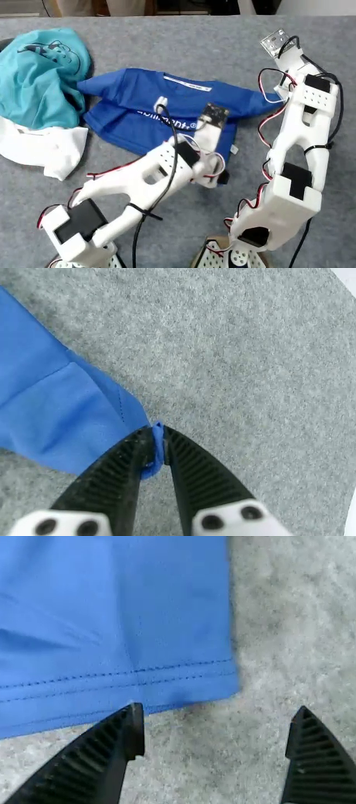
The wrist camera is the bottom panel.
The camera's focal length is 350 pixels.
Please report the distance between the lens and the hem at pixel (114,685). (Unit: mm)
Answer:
Maybe 160 millimetres.
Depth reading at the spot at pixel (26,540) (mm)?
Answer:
I'd estimate 143 millimetres.
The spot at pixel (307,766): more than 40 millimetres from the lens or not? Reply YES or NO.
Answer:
YES.
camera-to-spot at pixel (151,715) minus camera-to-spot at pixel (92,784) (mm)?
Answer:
by 73 millimetres
